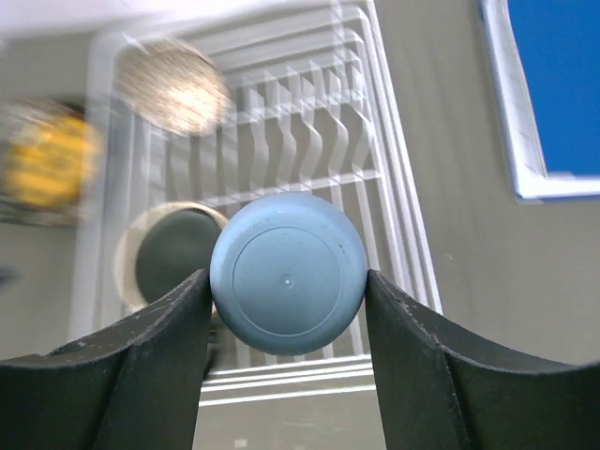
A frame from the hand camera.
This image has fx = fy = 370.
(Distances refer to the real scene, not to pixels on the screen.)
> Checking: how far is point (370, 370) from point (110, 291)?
Roughly 13.0 in
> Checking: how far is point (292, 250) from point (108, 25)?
Roughly 26.4 in
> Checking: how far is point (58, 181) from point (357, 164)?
Roughly 16.4 in
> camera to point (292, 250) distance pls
Roughly 4.9 in
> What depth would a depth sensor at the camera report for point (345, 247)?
Roughly 5.0 in
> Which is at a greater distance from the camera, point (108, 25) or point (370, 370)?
Point (108, 25)
